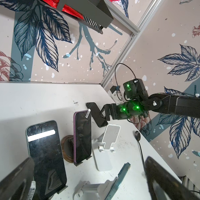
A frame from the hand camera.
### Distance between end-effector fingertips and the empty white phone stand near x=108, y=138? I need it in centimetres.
34.2

